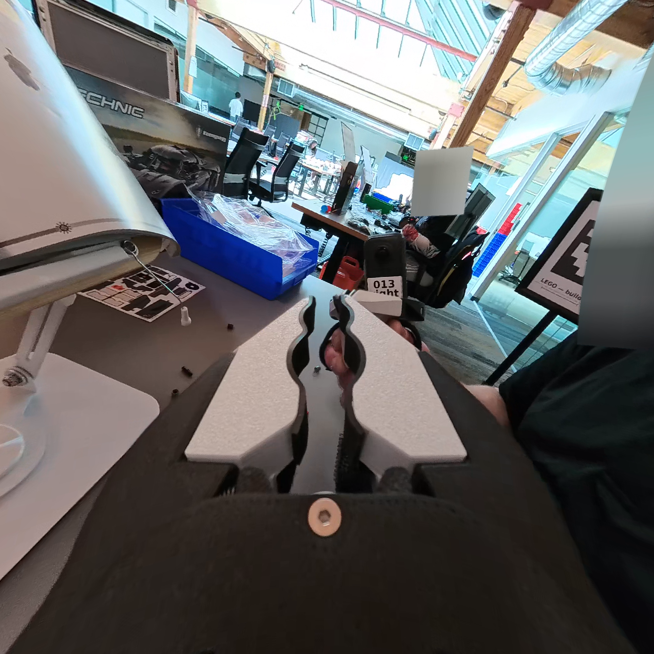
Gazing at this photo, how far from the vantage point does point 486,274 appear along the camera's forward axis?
396.4cm

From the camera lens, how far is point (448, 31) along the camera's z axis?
418.7 centimetres

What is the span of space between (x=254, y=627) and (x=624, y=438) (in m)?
0.31

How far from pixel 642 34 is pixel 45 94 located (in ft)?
16.01

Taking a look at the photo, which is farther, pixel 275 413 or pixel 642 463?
pixel 642 463

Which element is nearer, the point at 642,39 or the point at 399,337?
the point at 399,337

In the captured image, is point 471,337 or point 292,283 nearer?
point 292,283

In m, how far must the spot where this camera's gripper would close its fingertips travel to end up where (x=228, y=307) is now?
0.39

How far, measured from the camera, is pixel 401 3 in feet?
14.57

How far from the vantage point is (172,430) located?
0.225 feet

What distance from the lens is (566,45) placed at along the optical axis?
2.58 meters

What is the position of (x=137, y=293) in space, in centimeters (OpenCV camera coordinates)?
(-30.6, -5.4, 44.3)

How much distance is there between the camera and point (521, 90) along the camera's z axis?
4.63 metres

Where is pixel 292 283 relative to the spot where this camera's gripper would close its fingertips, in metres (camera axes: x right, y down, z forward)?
(-0.075, -0.080, 0.449)

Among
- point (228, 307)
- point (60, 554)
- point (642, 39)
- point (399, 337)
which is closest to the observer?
point (399, 337)

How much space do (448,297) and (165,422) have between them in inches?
92.27

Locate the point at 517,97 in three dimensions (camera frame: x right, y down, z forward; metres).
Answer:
(3.365, -4.050, 4.844)

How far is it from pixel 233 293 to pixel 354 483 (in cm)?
40.8

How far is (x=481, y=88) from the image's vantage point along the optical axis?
3085 millimetres

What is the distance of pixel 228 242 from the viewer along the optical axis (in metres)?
0.53

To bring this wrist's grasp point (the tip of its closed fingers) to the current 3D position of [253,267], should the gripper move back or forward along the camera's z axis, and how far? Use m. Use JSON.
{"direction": "forward", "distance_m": 0.391}

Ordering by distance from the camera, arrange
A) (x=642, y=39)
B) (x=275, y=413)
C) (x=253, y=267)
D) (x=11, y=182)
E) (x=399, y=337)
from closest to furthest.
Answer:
(x=275, y=413)
(x=399, y=337)
(x=11, y=182)
(x=253, y=267)
(x=642, y=39)

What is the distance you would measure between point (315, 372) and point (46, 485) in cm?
30.6

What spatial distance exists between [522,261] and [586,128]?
1.54 meters

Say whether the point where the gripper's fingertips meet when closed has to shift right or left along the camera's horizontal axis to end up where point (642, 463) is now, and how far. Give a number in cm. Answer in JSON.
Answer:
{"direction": "right", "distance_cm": 22.8}

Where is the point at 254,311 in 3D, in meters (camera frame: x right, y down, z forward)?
(-0.137, -0.029, 0.520)

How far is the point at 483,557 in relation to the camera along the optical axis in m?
0.04
